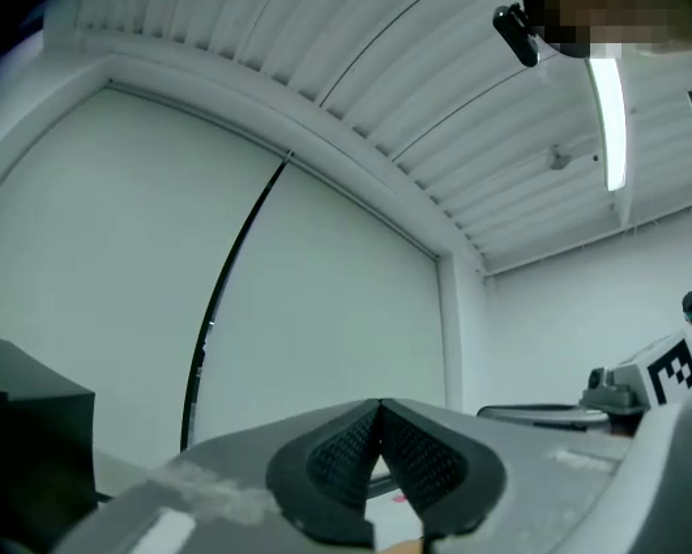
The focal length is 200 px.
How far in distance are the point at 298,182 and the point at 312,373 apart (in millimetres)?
1205

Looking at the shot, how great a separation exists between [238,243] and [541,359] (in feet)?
9.676

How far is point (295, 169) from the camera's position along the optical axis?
4.302 feet

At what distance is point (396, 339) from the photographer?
1308mm

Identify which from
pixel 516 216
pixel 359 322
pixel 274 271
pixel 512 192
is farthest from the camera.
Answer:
pixel 516 216

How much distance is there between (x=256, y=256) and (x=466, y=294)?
1918mm

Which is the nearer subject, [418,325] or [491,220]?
[418,325]

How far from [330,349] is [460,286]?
1.456 m

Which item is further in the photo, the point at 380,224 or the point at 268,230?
the point at 380,224

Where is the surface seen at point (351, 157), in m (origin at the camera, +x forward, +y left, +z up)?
(1.308, -0.024, 0.861)

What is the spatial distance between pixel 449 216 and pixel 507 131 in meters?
0.964

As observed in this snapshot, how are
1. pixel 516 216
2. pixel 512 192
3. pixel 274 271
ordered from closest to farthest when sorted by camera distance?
pixel 274 271, pixel 512 192, pixel 516 216

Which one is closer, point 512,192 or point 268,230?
point 268,230

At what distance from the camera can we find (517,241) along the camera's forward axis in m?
1.821

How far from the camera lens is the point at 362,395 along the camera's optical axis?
1028mm

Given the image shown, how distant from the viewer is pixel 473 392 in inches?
52.20

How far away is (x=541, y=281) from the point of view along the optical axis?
1730 millimetres

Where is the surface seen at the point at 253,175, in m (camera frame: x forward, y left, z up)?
(1.089, 0.560, 0.610)

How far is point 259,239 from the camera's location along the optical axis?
102.2cm

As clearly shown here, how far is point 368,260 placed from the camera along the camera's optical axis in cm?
141.1

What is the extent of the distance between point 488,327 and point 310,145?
256.0cm

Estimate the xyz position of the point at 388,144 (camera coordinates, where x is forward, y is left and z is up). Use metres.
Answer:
(1.333, -0.295, 1.021)

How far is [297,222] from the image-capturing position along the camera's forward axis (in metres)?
1.186
